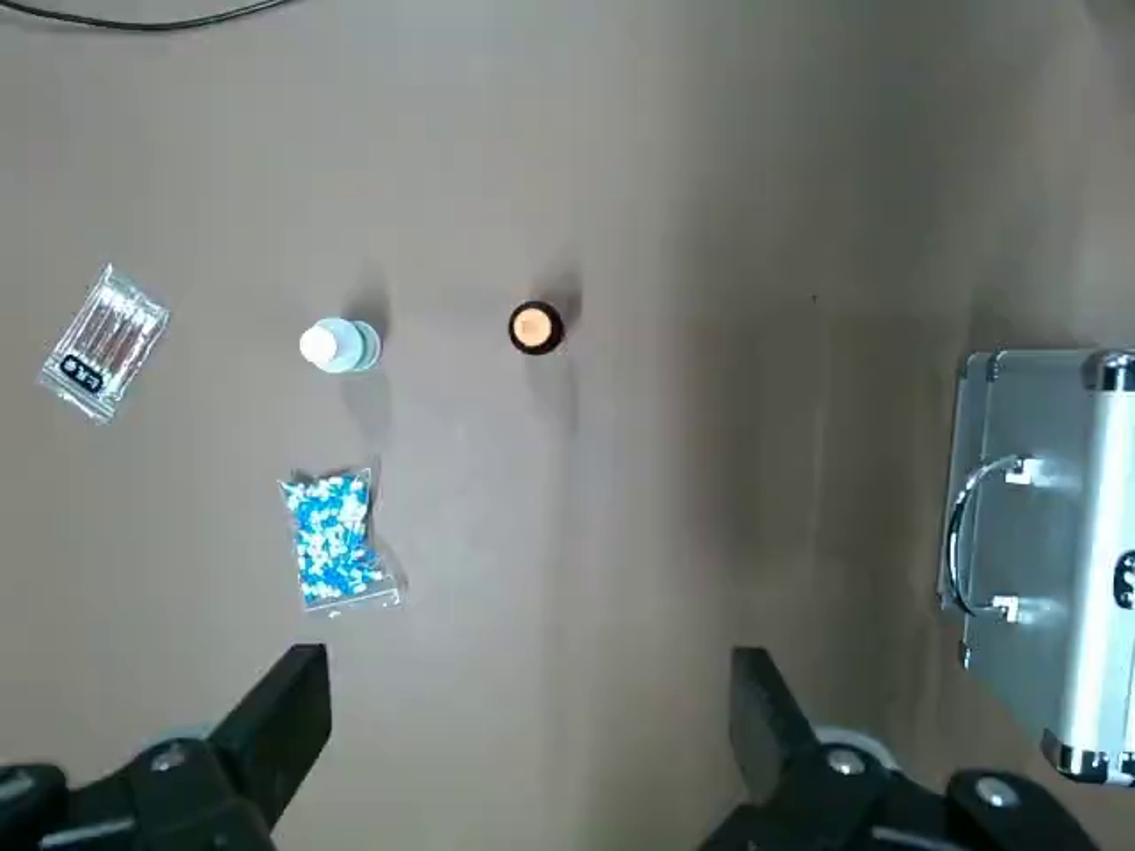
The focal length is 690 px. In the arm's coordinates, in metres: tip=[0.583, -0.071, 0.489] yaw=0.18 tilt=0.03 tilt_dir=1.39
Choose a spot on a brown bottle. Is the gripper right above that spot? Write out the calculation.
Brown bottle: at (532, 328)
Where the gripper would land: (564, 439)
Gap right in the image ≈ -0.023 m
Gap up in the image ≈ 0.098 m
Image right, in the arm's axes = (cos(yaw), sin(yaw)) = (cos(0.18), sin(0.18)) = (0.984, 0.179)
Image up, in the arm's axes = (-sin(yaw), cos(yaw)) = (-0.179, 0.984)
Move = gap right · image right + gap up · image up = -0.023 · (0.984, 0.179) + 0.098 · (-0.179, 0.984) = (-0.040, 0.092) m
Goal = tip + move = (0.583, -0.071) + (-0.040, 0.092) = (0.543, 0.021) m
Length of the move = √((-0.040)² + 0.092²) = 0.100 m
Lined up (within 0.02 m)? 0.100 ≥ 0.02, so no
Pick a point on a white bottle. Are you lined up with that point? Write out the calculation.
White bottle: at (336, 343)
Where the gripper would land: (564, 439)
Gap right in the image ≈ -0.180 m
Gap up in the image ≈ 0.088 m
Image right, in the arm's axes = (cos(yaw), sin(yaw)) = (cos(0.18), sin(0.18)) = (0.984, 0.179)
Image up, in the arm's axes = (-sin(yaw), cos(yaw)) = (-0.179, 0.984)
Move = gap right · image right + gap up · image up = -0.180 · (0.984, 0.179) + 0.088 · (-0.179, 0.984) = (-0.193, 0.054) m
Goal = tip + move = (0.583, -0.071) + (-0.193, 0.054) = (0.390, -0.017) m
Length of the move = √((-0.193)² + 0.054²) = 0.200 m
Lined up (within 0.02 m)? 0.200 ≥ 0.02, so no
